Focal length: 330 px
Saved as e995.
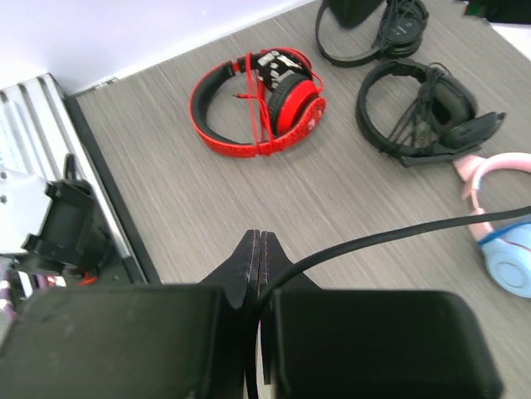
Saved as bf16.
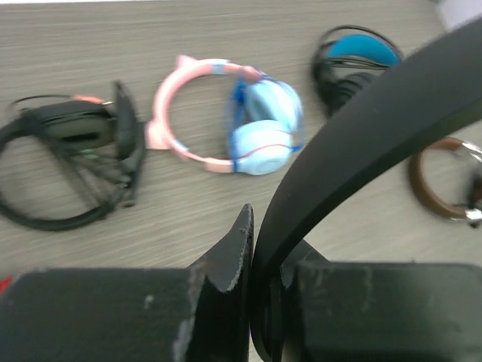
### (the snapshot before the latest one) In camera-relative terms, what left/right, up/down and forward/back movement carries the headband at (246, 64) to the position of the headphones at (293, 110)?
right by 6.5 cm, down by 7.7 cm, back by 4.2 cm

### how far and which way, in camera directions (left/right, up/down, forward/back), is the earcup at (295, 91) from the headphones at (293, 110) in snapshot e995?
right by 0.2 cm, up by 2.3 cm, back by 0.3 cm

